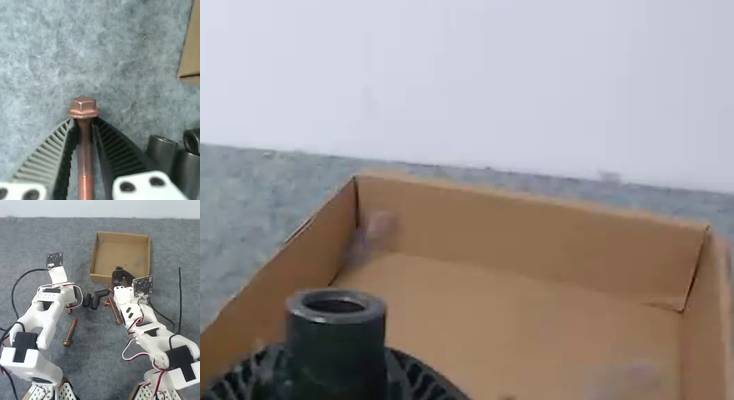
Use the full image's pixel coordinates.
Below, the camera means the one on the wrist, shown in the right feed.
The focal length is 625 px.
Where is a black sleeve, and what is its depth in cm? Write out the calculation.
Position in the image: (333, 385)
Edge pixels: (281, 395), (385, 395)
Apparent size = 385 - 281 = 104 px
True size ≈ 1.9 cm
Distance = focal length * true size / apparent size = 625 * 1.9 / 104 = 11.4 cm
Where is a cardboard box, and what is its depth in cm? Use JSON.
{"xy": [529, 224], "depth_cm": 28.2}
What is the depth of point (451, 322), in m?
0.274
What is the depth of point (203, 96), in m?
0.430
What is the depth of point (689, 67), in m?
0.337
